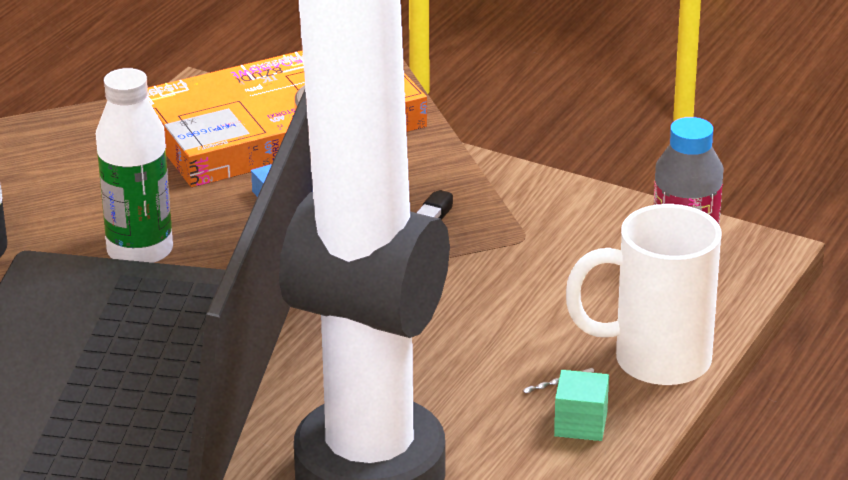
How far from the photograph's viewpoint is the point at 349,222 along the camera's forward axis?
1.434 m

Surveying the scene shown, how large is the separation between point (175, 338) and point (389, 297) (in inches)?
11.29

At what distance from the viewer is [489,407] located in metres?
1.641

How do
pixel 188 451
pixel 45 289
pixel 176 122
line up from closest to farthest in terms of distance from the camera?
pixel 188 451 < pixel 45 289 < pixel 176 122

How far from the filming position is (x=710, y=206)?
1.746 metres

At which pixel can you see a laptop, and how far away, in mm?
[140, 349], 1676 mm

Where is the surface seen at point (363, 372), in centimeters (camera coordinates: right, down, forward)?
(-3.7, 8.2, 149.8)

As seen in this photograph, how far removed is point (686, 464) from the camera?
9.128 feet

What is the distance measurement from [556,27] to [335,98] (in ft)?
7.508

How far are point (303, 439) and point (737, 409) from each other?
54.53 inches

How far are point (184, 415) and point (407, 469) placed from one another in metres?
0.173

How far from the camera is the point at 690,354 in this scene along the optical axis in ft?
5.415

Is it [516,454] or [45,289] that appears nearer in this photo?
[516,454]

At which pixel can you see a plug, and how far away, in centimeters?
(437,204), 182.5 centimeters

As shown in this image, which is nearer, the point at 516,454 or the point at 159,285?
the point at 516,454

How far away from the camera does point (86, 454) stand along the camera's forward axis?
158.2 cm

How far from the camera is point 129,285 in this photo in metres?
1.740

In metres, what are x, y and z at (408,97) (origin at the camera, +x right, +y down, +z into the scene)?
(-0.012, -0.113, 1.926)

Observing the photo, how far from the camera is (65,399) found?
1.629 meters
